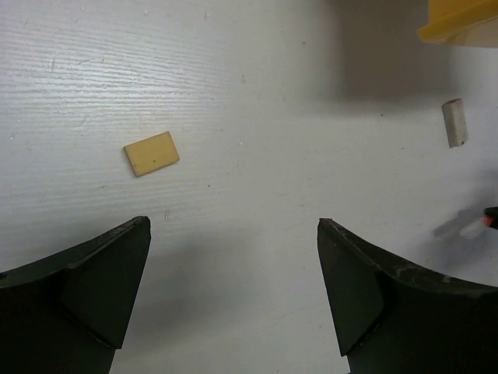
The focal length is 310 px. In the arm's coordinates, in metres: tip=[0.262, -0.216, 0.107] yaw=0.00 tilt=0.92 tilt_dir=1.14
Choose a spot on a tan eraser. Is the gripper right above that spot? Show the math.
Tan eraser: pixel (152, 153)
Going straight down, the gripper lands at: (178, 203)
Offset right in the picture ~ -0.020 m
Offset up in the picture ~ 0.037 m
Picture right, in the arm's axes = (cos(yaw), sin(yaw)) = (cos(0.00), sin(0.00)) = (1.000, 0.000)
Picture up, in the arm's axes = (-sin(yaw), cos(yaw)) = (0.000, 1.000)
Move = offset right * picture right + offset up * picture up = -0.020 * (1.000, 0.000) + 0.037 * (0.000, 1.000) = (-0.020, 0.037) m
Goal = tip + move = (0.262, -0.216) + (-0.020, 0.037) = (0.242, -0.179) m
Length of the move = sqrt((-0.020)**2 + 0.037**2) = 0.042 m
Lined up (within 0.02 m)? 0.042 >= 0.02, so no
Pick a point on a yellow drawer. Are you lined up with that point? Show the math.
Yellow drawer: pixel (462, 19)
Going straight down, the gripper lands at: (178, 203)
Offset right in the picture ~ 0.126 m
Offset up in the picture ~ 0.109 m
Picture right, in the arm's axes = (cos(yaw), sin(yaw)) = (cos(0.00), sin(0.00)) = (1.000, 0.000)
Picture up, in the arm's axes = (-sin(yaw), cos(yaw)) = (0.000, 1.000)
Move = offset right * picture right + offset up * picture up = 0.126 * (1.000, 0.000) + 0.109 * (0.000, 1.000) = (0.126, 0.109) m
Goal = tip + move = (0.262, -0.216) + (0.126, 0.109) = (0.388, -0.107) m
Length of the move = sqrt(0.126**2 + 0.109**2) = 0.167 m
Lined up (within 0.02 m)? 0.167 >= 0.02, so no
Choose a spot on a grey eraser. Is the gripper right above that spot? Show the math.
Grey eraser: pixel (454, 122)
Going straight down, the gripper lands at: (178, 203)
Offset right in the picture ~ 0.326 m
Offset up in the picture ~ 0.078 m
Picture right, in the arm's axes = (cos(yaw), sin(yaw)) = (cos(0.00), sin(0.00)) = (1.000, 0.000)
Picture up, in the arm's axes = (-sin(yaw), cos(yaw)) = (0.000, 1.000)
Move = offset right * picture right + offset up * picture up = 0.326 * (1.000, 0.000) + 0.078 * (0.000, 1.000) = (0.326, 0.078) m
Goal = tip + move = (0.262, -0.216) + (0.326, 0.078) = (0.588, -0.138) m
Length of the move = sqrt(0.326**2 + 0.078**2) = 0.335 m
Lined up (within 0.02 m)? 0.335 >= 0.02, so no
